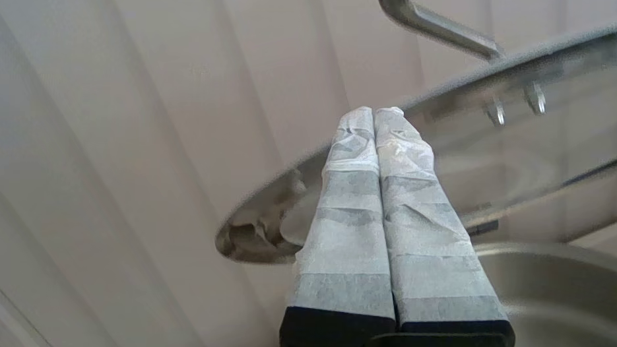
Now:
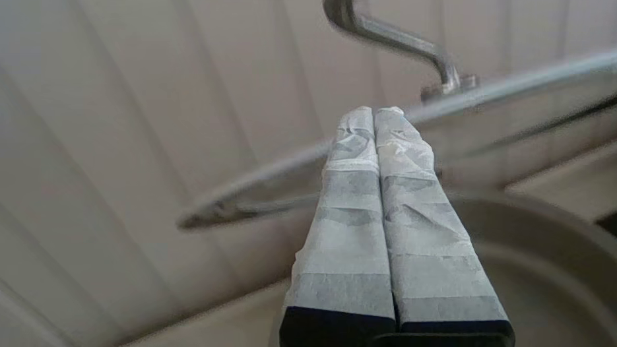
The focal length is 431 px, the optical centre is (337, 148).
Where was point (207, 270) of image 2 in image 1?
[244, 327]
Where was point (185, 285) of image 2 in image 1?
[221, 343]
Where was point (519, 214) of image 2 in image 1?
[588, 270]
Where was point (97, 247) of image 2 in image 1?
[135, 297]
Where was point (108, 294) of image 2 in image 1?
out of view
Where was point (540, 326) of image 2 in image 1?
out of view
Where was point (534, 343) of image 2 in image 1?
out of view
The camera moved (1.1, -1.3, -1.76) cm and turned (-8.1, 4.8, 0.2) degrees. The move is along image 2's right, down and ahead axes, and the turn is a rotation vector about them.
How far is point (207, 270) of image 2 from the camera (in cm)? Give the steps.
In image 1: (244, 327)
Lens distortion: small
With the camera's turn undone = (244, 327) rotated by (8.1, -4.8, -0.2) degrees = (211, 262)
Shift in y = 262 - 270 = -8 px, too small to triangulate
Depth by eye ~ 51.2 cm
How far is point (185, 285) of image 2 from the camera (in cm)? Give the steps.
In image 1: (221, 343)
Lens distortion: small
With the camera's turn undone = (221, 343) rotated by (8.1, -4.8, -0.2) degrees = (189, 278)
Shift in y = 278 - 285 = -7 px, too small to triangulate
Depth by eye ~ 51.3 cm
